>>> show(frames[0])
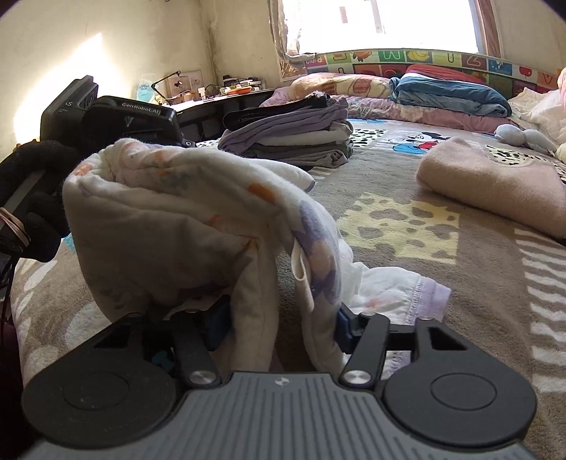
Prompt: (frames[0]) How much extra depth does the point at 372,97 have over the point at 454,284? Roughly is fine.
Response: Approximately 0.93 m.

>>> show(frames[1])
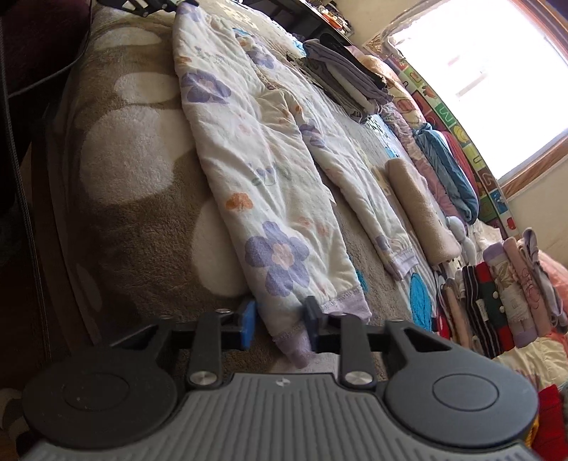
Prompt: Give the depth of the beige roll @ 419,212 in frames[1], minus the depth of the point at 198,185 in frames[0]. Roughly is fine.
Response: 0.38 m.

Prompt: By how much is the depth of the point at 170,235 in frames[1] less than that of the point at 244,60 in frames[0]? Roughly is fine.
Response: 1.68 m.

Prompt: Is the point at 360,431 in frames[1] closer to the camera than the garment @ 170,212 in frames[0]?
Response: Yes.

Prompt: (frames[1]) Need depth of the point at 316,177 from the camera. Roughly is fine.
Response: Approximately 0.25 m.

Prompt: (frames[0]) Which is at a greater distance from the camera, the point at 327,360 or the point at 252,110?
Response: The point at 252,110.

